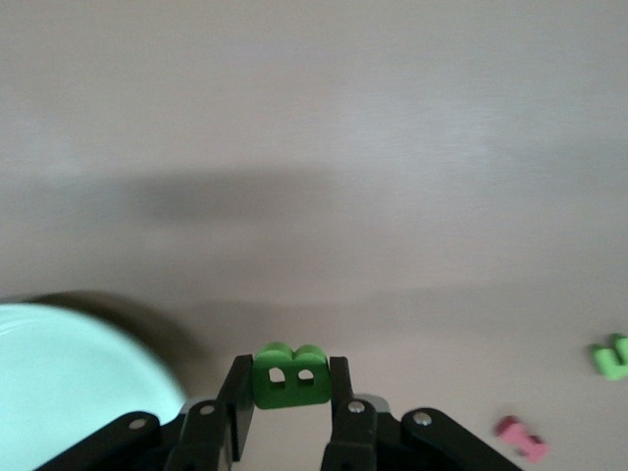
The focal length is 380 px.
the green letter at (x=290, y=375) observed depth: 0.14 m
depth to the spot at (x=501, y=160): 0.22 m
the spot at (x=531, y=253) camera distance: 0.23 m
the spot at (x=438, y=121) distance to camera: 0.21 m
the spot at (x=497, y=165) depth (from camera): 0.22 m
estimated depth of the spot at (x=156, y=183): 0.22 m
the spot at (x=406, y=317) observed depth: 0.24 m
